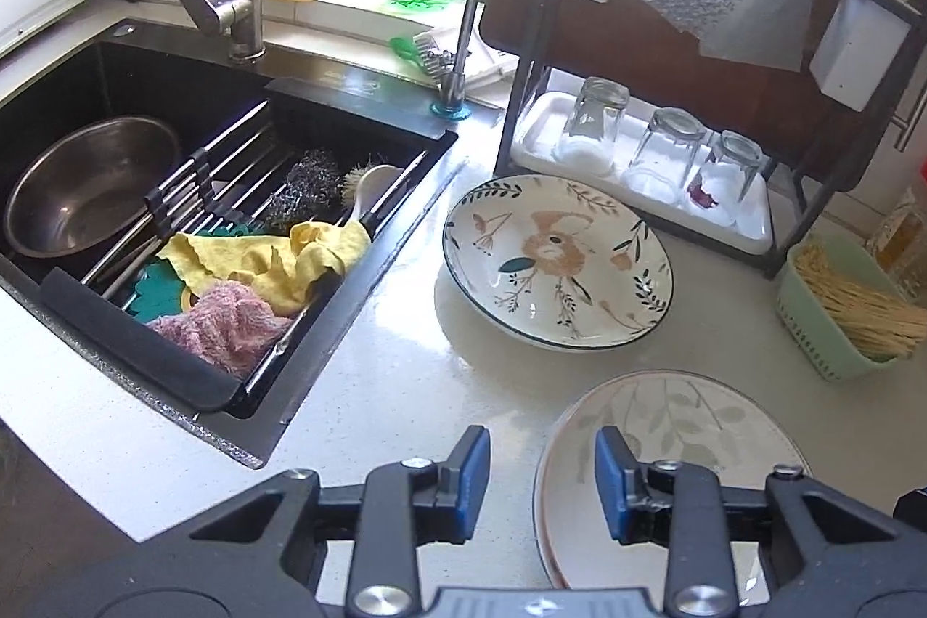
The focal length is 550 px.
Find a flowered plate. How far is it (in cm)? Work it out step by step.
Pixel: (556, 260)
Opposite edges: (453, 208), (664, 318)
Apparent size = sqrt((664 - 453)^2 + (318 - 208)^2) = 238 px
True size ≈ 18.4 cm
Depth = focal length * true size / apparent size = 550 * 18.4 / 238 = 42.5 cm
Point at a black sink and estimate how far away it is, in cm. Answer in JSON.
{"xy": [109, 75], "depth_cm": 57.4}
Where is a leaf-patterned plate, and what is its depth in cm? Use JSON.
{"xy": [679, 420], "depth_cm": 35.5}
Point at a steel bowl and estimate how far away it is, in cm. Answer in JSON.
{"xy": [91, 194], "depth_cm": 59.3}
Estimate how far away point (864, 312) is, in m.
0.417
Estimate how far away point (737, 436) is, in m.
0.350
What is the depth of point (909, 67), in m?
0.324
